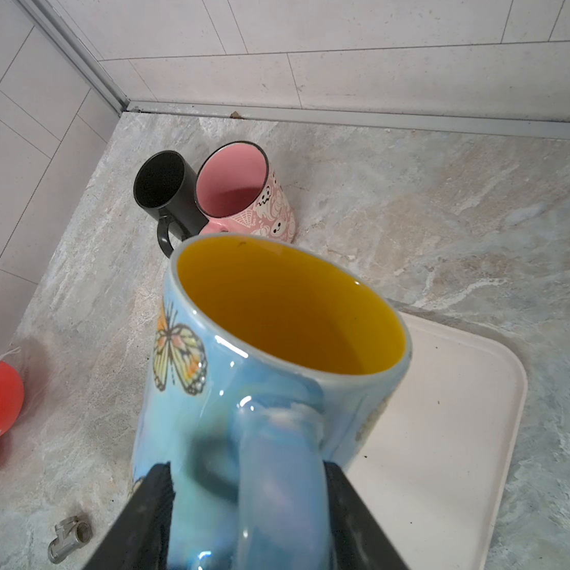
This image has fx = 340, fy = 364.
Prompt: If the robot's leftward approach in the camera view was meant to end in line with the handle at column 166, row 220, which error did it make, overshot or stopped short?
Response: Stopped short

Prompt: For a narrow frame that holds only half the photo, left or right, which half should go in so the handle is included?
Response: Left

